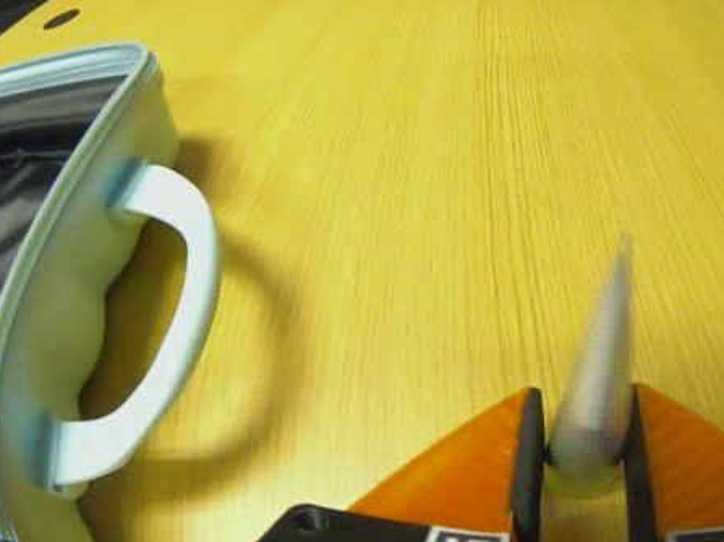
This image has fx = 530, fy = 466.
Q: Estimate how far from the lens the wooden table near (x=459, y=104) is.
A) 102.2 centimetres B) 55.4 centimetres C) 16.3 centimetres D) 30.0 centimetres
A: D
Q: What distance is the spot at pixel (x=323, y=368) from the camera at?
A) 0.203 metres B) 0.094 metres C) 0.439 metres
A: A
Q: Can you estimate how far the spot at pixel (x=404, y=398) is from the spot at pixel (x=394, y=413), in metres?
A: 0.008 metres.
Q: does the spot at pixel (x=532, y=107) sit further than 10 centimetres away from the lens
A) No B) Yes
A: B
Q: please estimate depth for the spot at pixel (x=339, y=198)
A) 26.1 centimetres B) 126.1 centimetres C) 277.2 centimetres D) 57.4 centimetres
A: A
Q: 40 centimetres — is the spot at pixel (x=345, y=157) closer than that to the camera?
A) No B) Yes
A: B
